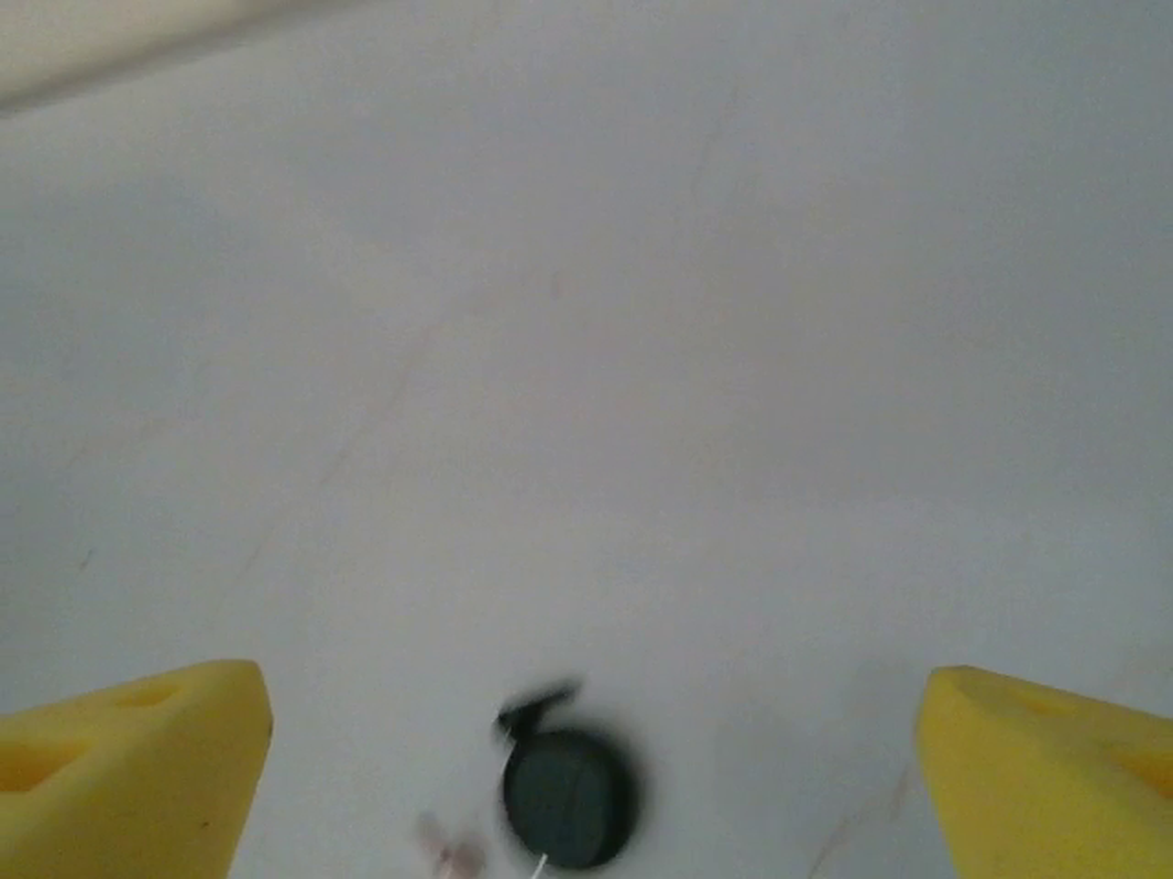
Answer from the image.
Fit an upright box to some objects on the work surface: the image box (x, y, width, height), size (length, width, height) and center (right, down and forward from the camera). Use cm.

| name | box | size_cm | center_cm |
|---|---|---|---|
| black round object | [499, 689, 139, 181] | [5.5, 4.4, 2.0] | [-0.5, 11.6, 24.6] |

